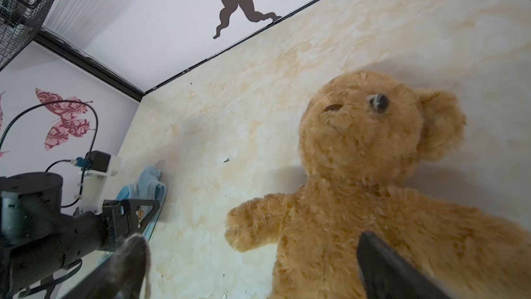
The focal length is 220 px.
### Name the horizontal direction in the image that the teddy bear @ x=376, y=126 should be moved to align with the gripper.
left

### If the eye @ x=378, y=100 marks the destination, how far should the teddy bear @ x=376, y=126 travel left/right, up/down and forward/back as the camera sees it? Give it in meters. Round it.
0.00 m right, then 0.02 m up, then 0.00 m forward

